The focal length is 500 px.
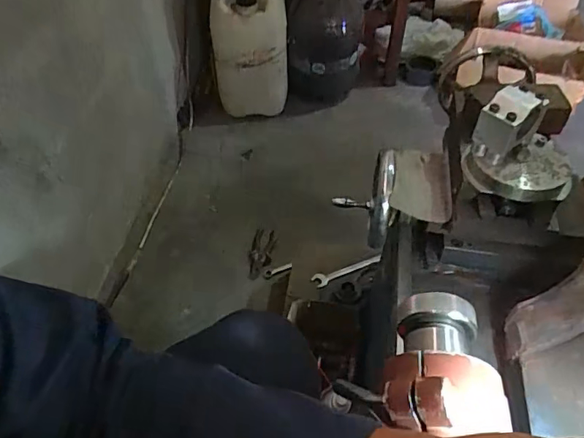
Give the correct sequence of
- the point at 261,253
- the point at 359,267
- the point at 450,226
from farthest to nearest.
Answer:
the point at 261,253 → the point at 359,267 → the point at 450,226

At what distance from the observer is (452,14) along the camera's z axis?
2062mm

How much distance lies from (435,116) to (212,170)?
0.778 metres

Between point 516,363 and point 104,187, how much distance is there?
3.781 ft

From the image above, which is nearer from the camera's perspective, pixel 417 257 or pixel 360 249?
pixel 417 257

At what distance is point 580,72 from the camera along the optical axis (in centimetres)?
164.2

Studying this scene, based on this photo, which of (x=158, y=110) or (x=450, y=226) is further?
(x=158, y=110)

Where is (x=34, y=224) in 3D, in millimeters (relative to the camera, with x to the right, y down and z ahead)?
(-587, 13, 1106)

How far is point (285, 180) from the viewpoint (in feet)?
5.857

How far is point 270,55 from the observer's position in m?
1.563

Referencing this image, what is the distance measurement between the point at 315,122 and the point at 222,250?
0.558 meters

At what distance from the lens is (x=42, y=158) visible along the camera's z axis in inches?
36.47

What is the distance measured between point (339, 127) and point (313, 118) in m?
0.093

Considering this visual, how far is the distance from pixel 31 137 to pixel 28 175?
103 mm

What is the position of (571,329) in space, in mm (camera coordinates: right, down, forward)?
(262, 103, 482)

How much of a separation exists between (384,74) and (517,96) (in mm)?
1536

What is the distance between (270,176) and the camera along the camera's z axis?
1.782 m

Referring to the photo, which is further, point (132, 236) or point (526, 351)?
point (132, 236)

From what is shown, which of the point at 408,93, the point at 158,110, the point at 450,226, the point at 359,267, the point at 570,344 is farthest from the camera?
the point at 408,93

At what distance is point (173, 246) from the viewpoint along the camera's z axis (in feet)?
4.522

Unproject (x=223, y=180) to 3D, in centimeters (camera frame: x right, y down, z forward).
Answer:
(-25.4, -14.0, 181.6)

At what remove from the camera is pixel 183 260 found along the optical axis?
1.360 metres

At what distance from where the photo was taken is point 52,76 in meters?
1.229
